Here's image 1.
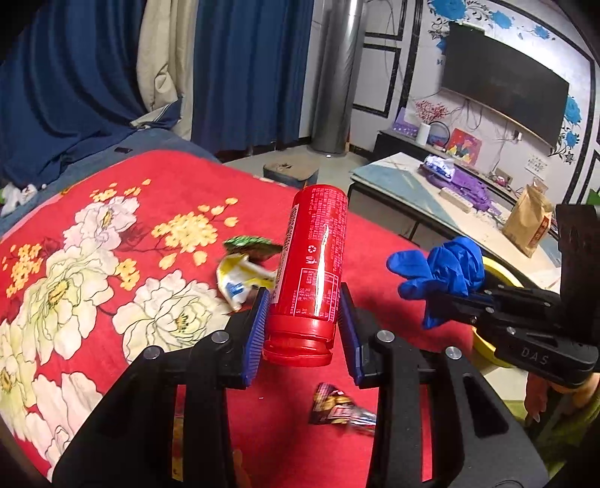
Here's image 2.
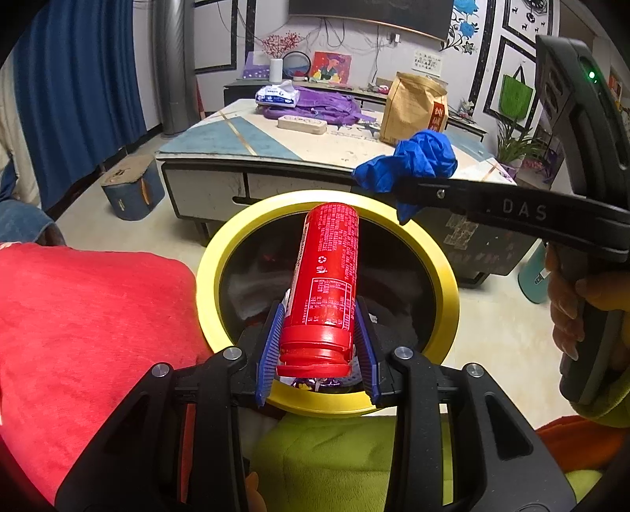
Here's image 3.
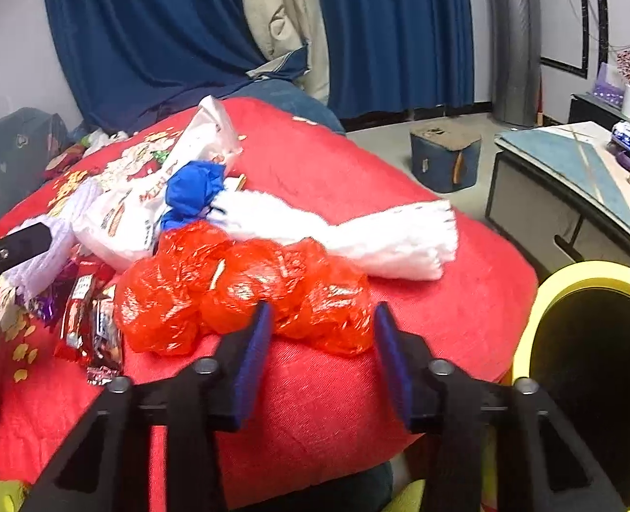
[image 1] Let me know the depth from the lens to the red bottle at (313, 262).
It's 10.6 cm away.
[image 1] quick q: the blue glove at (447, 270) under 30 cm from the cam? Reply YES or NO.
YES.
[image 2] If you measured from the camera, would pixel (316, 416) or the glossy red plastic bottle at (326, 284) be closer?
It looks like the glossy red plastic bottle at (326, 284) is nearer.
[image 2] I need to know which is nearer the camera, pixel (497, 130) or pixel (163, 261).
Closer: pixel (163, 261)
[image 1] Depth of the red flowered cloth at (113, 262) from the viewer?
Its depth is about 20.1 cm.
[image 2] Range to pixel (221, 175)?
Its depth is about 63.6 cm.
